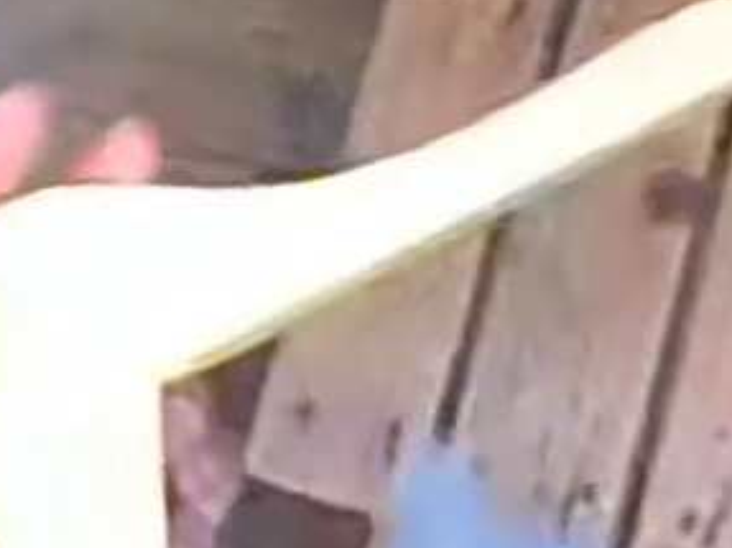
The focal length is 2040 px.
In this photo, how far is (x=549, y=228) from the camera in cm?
101.5

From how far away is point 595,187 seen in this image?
39.88 inches

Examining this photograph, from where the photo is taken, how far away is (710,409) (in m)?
0.99

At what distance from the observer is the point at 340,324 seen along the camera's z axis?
39.49 inches

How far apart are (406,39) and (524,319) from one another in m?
0.15

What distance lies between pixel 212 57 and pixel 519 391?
0.59 metres

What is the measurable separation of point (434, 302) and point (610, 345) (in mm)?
92

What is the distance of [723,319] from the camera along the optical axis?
1.00 meters

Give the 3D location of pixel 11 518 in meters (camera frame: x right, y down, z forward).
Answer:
(-0.062, 0.042, 0.356)

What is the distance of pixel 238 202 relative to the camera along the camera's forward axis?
0.40 m

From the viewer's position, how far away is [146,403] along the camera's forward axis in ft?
1.22

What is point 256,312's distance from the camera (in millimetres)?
391

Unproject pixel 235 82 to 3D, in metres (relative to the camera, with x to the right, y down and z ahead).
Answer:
(-0.097, -0.143, 1.513)

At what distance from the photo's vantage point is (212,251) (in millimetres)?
393

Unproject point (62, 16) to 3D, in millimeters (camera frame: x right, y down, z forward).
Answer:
(-231, -196, 1539)
